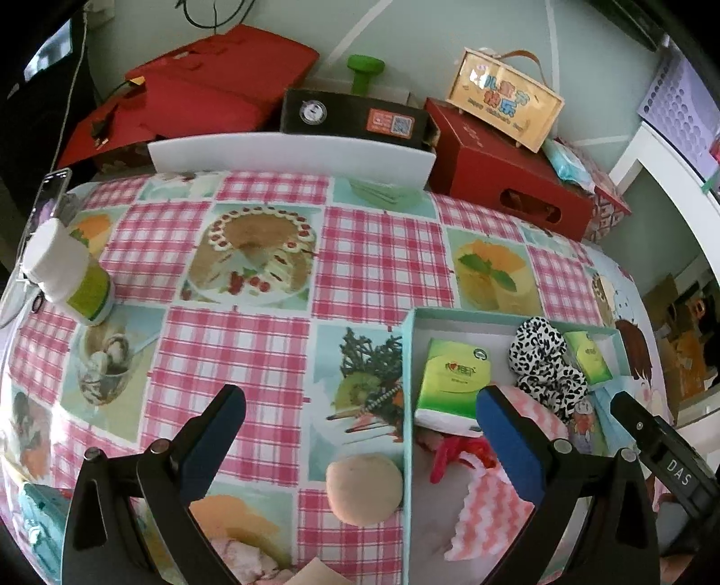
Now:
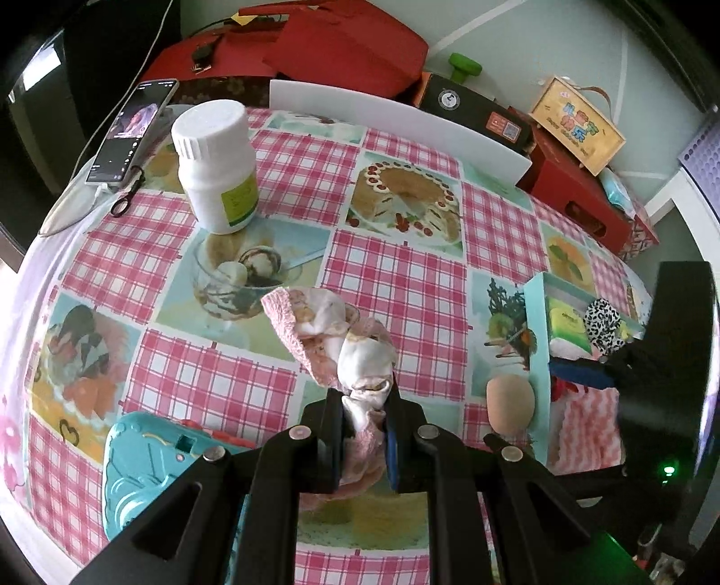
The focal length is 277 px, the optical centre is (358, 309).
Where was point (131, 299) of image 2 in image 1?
[45, 387]
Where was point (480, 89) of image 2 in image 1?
[388, 87]
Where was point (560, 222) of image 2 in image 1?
[484, 219]
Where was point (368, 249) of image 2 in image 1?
[196, 323]
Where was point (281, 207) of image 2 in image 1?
[133, 290]
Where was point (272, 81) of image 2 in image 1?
[150, 145]
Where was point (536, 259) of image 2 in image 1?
[432, 282]
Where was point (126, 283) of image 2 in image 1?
[42, 374]
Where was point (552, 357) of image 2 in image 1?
[426, 429]
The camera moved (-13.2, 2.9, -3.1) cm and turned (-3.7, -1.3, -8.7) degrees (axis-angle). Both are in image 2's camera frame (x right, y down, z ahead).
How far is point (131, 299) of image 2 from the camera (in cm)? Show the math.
Match in image 1: (45, 387)
Lens distortion: too large to triangulate
Depth ≈ 16.5 cm
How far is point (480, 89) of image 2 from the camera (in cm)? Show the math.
Match in image 1: (388, 87)
Lens distortion: too large to triangulate
Depth ≈ 44.1 cm
